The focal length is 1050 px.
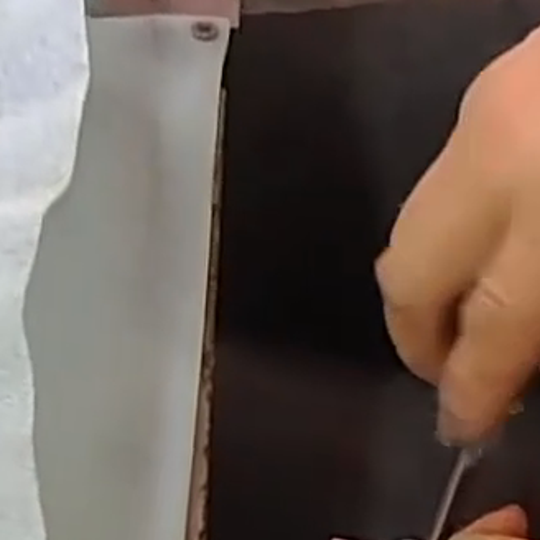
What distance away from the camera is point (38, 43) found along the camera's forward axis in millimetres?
247

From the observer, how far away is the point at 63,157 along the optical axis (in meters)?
0.225

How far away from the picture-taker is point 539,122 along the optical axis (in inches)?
9.10

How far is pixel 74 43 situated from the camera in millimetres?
240

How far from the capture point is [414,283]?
0.850 feet

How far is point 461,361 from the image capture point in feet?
0.858

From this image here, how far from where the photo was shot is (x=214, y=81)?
0.928ft

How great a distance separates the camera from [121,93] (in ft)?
0.898
